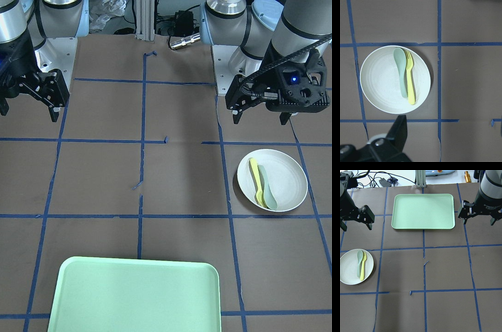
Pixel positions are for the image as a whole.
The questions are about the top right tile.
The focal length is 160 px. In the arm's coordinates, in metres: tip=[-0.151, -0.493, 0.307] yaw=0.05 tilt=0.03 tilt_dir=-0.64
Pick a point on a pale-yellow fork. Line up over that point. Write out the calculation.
Pale-yellow fork: pixel (410, 81)
Where the gripper would land: (445, 69)
Gap right in the picture ≈ -0.105 m
Gap up in the picture ≈ -0.030 m
Picture right, in the arm's axes = (cos(yaw), sin(yaw)) = (cos(0.05), sin(0.05)) = (0.999, 0.050)
Picture up, in the arm's axes = (-sin(yaw), cos(yaw)) = (-0.050, 0.999)
Move = gap right * picture right + gap up * picture up = -0.105 * (0.999, 0.050) + (-0.030) * (-0.050, 0.999) = (-0.103, -0.035) m
New position = tip + move = (-0.151, -0.493) + (-0.103, -0.035) = (-0.254, -0.528) m
Distance to move = sqrt((-0.103)^2 + (-0.035)^2) = 0.109 m
Lined up already (within 0.02 m)? 0.109 >= 0.02, so no
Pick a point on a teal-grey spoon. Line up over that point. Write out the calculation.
Teal-grey spoon: pixel (401, 72)
Where the gripper would land: (445, 69)
Gap right in the picture ≈ -0.125 m
Gap up in the picture ≈ -0.002 m
Picture right, in the arm's axes = (cos(yaw), sin(yaw)) = (cos(0.05), sin(0.05)) = (0.999, 0.050)
Picture up, in the arm's axes = (-sin(yaw), cos(yaw)) = (-0.050, 0.999)
Move = gap right * picture right + gap up * picture up = -0.125 * (0.999, 0.050) + (-0.002) * (-0.050, 0.999) = (-0.125, -0.008) m
New position = tip + move = (-0.151, -0.493) + (-0.125, -0.008) = (-0.276, -0.501) m
Distance to move = sqrt((-0.125)^2 + (-0.008)^2) = 0.125 m
Lined up already (within 0.02 m)? 0.125 >= 0.02, so no
